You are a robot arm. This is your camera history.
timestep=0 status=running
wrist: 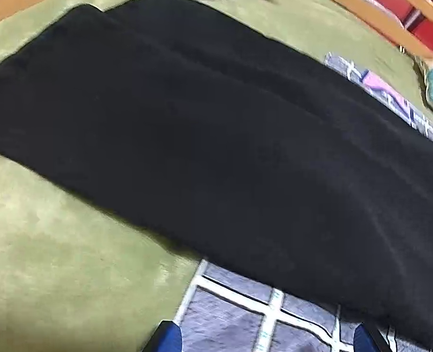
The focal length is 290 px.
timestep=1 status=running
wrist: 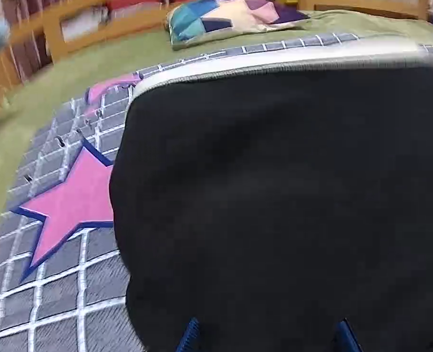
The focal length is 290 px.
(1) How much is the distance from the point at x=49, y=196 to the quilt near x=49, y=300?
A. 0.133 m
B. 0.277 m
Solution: A
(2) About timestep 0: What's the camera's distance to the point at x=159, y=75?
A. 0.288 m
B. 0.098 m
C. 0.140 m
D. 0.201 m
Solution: D
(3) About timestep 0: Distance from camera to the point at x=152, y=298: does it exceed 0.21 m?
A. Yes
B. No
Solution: B
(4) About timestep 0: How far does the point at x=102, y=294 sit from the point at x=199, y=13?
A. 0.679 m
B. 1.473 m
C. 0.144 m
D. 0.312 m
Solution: D
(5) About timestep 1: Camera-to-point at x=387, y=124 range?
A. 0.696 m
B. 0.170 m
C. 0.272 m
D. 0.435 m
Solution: B
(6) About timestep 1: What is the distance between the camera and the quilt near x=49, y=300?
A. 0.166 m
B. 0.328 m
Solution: A
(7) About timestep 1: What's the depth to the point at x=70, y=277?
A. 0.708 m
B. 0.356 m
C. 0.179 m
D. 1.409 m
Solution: C
